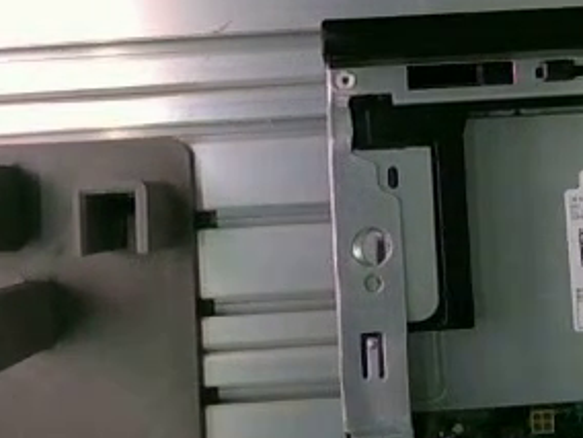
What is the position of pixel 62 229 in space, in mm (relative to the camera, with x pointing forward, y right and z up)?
(380, -102, -4)

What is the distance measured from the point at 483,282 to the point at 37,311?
0.222 metres

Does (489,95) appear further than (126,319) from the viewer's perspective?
No

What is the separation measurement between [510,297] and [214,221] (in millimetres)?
194

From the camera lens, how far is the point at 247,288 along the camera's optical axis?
0.379m

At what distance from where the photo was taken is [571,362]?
21.1cm

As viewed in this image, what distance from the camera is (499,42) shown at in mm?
199

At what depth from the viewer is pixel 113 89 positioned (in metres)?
0.382

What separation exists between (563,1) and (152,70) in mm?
193

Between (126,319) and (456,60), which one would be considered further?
(126,319)

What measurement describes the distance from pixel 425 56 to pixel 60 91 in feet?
0.759

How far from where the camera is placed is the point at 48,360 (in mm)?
382

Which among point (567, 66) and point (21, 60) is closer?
point (567, 66)

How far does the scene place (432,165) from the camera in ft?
0.658

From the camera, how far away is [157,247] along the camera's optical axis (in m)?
0.350

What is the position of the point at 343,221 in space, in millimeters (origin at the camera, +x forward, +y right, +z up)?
(201, 13, 0)

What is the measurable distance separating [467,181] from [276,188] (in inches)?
6.83

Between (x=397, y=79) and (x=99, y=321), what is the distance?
0.225 meters

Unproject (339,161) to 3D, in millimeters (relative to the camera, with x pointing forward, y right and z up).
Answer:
(201, 12, 14)

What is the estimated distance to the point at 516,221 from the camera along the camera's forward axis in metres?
0.210

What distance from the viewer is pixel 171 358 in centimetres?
37.8
